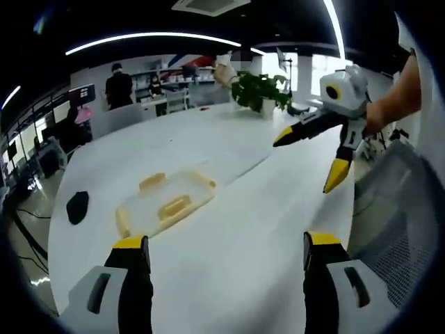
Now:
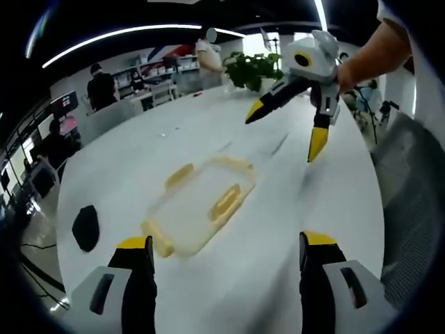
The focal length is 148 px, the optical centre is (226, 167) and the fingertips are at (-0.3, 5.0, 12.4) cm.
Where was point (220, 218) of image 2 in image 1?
[167, 219]
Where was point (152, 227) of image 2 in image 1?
[120, 216]
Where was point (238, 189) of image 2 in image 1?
[188, 200]
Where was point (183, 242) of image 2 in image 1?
[138, 231]
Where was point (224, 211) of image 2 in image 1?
[173, 214]
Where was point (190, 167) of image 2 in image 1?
[162, 175]
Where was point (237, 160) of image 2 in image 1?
[204, 176]
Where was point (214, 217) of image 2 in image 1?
[162, 217]
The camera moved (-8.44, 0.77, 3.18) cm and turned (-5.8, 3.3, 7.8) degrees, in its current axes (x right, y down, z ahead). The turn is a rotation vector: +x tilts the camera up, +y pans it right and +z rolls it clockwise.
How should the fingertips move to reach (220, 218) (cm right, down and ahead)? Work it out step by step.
In image 1: (167, 219)
Lens distortion: too large to triangulate
Depth by eye ≈ 17.6 cm
Right of the camera ≈ -0.8 cm
Down from the camera ≈ 6.2 cm
From the fingertips = (right, down, depth) - fingertips = (-0.8, 6.2, 17.6) - (-0.3, 5.0, 12.4) = (-0.5, 1.2, 5.2) cm
Between the fingers? no
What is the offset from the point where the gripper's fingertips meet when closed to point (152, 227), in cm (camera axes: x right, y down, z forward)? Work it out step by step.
In image 1: (120, 216)
Lens distortion: too large to triangulate
Depth by eye ≈ 17.4 cm
Right of the camera ≈ -10.2 cm
Down from the camera ≈ 8.3 cm
From the fingertips = (right, down, depth) - fingertips = (-10.2, 8.3, 17.4) - (-0.3, 5.0, 12.4) = (-9.9, 3.3, 5.0) cm
Between the fingers? no
